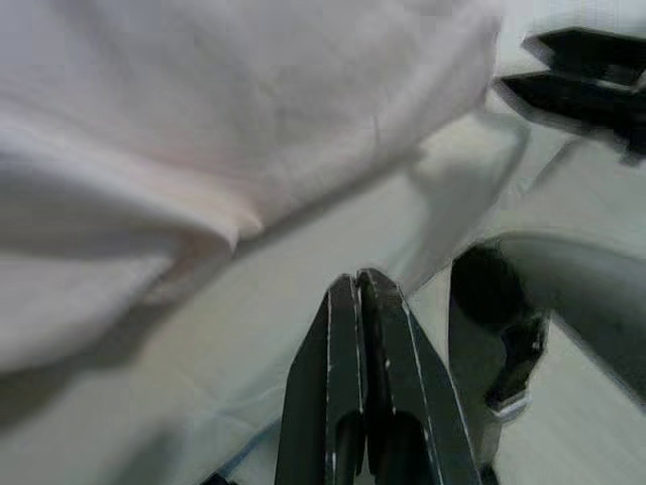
[INFO] camera depth of the spot at pixel column 336, row 413: 6.5 cm.
[INFO] farther one between the spot at pixel column 327, row 326 and the spot at pixel column 533, row 350: The spot at pixel column 533, row 350.
[INFO] the spot at pixel column 387, row 465 camera distance: 6.9 cm.
